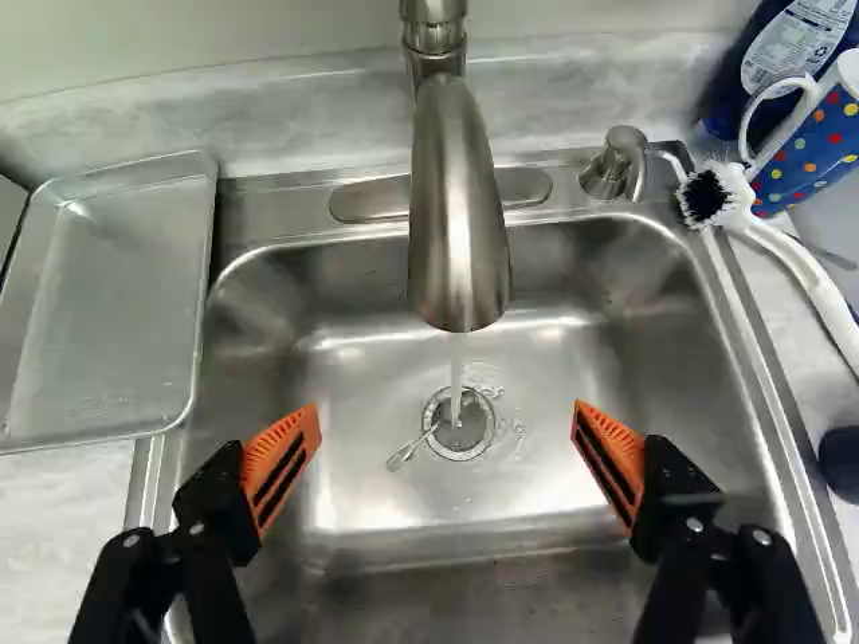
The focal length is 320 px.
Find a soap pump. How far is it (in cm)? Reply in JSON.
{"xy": [615, 164], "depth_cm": 34.4}
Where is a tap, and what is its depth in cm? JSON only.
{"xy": [458, 230], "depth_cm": 13.5}
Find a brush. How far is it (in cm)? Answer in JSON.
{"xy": [709, 196], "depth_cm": 32.8}
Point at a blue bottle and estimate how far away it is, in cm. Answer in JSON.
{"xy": [791, 42], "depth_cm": 26.6}
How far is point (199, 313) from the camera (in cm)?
31.3
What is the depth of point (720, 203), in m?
0.32
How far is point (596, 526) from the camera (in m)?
0.44
